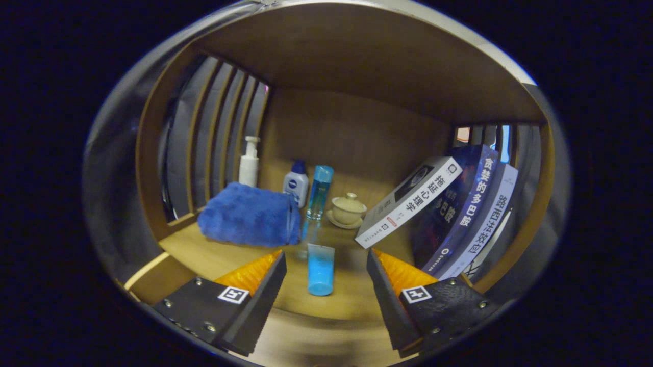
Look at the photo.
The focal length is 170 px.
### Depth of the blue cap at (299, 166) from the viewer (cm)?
39.7

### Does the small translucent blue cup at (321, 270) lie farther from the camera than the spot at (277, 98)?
No.

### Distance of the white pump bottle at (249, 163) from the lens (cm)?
36.2

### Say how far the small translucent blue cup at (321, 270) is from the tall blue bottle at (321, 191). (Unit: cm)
21.3

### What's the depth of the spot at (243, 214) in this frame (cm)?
23.4

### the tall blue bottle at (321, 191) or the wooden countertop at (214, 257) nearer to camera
wooden countertop

